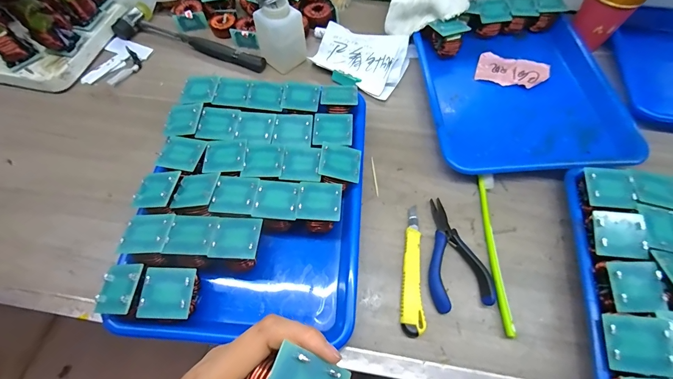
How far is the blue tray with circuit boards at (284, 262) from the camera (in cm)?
37.3
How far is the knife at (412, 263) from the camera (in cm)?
34.9
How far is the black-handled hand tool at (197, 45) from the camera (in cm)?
53.1
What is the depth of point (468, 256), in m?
0.348
